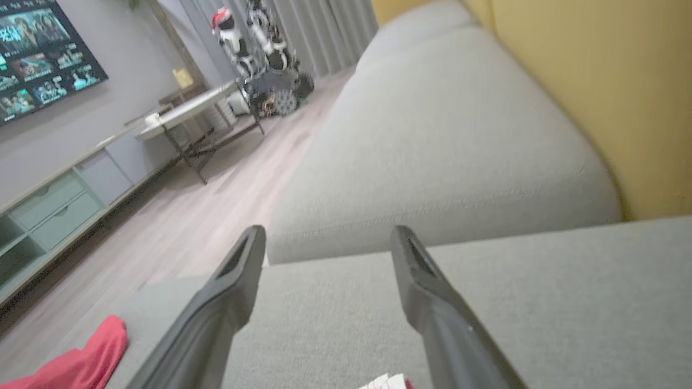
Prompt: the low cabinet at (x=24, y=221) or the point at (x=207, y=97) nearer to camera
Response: The low cabinet at (x=24, y=221)

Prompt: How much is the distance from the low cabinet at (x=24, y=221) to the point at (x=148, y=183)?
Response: 1.17 meters

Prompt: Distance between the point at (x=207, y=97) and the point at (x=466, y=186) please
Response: 2.04 meters

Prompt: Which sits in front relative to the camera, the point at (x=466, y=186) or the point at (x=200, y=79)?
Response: The point at (x=466, y=186)

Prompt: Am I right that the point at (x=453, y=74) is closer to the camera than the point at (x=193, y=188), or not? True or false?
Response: True

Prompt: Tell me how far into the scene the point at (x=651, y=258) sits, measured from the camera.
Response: 0.26 meters

